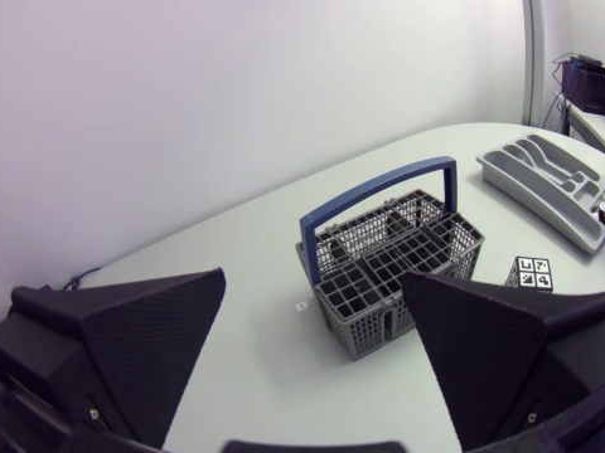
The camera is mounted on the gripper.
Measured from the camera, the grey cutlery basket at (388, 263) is 33 cm away.
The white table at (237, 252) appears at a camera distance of 60 cm.
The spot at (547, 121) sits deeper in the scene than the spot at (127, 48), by 56 cm.
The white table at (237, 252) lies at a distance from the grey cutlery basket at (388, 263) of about 36 cm.
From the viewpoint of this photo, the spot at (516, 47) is 81 cm away.
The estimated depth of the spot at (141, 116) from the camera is 54 cm.
